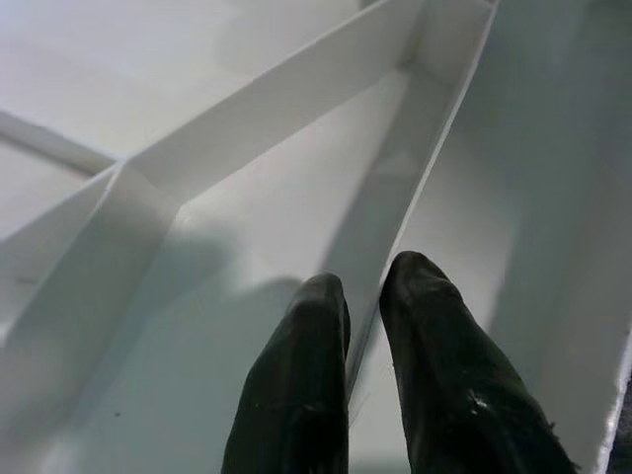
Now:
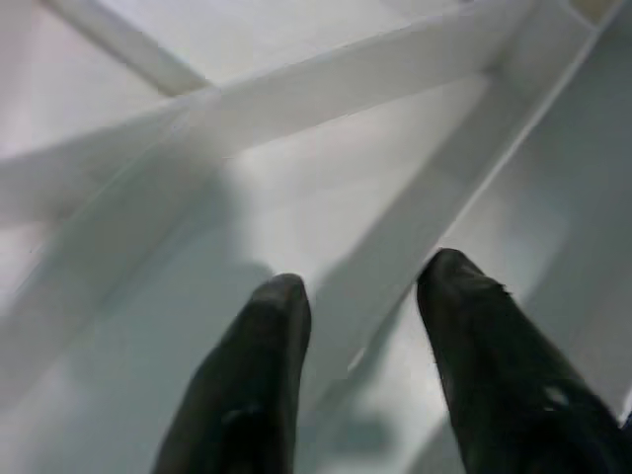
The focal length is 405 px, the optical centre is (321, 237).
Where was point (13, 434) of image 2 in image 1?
out of view
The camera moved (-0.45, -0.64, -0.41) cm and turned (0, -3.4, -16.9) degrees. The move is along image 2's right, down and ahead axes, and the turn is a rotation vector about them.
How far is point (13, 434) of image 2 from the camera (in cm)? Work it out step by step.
Same point in image 1: out of view, so can't triangulate
Depth ≈ 12.4 cm
